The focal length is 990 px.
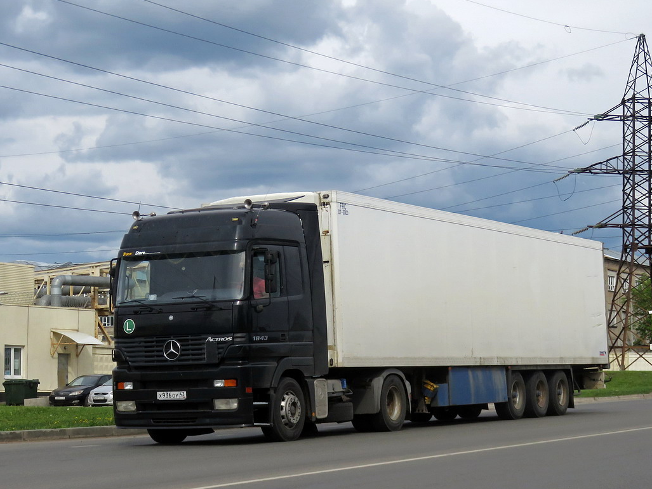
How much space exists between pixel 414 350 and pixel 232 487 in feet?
29.1

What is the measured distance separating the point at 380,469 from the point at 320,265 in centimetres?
564

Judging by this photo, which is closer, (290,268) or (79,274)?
(290,268)

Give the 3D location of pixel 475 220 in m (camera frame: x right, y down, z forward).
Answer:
(3.01, -0.48, 19.92)

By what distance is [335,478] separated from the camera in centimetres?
968

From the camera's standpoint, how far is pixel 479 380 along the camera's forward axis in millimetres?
19608

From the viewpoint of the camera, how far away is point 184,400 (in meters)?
14.4

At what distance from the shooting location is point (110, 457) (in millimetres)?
12980

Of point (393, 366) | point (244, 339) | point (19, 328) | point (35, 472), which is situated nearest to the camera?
point (35, 472)

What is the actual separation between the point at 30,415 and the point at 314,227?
393 inches

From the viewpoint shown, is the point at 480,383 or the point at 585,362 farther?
the point at 585,362

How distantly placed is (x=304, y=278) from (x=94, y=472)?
5317 mm

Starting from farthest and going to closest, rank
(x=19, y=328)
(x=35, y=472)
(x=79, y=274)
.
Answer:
(x=79, y=274), (x=19, y=328), (x=35, y=472)

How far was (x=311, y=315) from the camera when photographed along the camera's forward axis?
15390 mm

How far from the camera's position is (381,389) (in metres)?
16.8

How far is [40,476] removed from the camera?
34.8 feet

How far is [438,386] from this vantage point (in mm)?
18511

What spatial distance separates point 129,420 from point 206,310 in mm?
2177

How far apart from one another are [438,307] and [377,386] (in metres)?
2.43

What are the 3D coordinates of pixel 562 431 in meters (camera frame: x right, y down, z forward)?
(3.92, 3.09, 16.35)

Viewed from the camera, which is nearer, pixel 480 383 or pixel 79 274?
pixel 480 383

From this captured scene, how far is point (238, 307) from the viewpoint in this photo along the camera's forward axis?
46.5ft

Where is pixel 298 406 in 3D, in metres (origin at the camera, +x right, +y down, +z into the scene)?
(-0.42, 2.48, 15.08)
